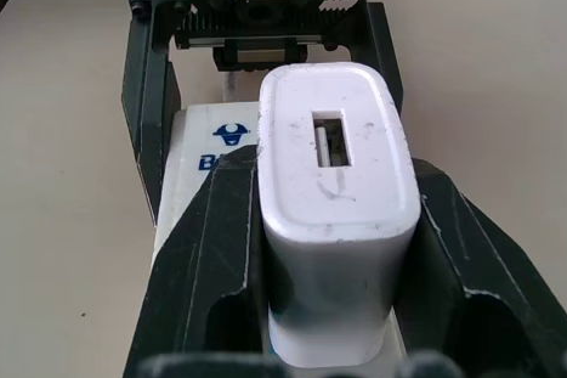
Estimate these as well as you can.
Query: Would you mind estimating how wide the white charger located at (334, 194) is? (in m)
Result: approximately 0.022m
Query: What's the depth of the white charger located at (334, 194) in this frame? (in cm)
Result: approximately 6.9cm
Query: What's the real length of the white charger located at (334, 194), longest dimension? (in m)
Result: approximately 0.055m
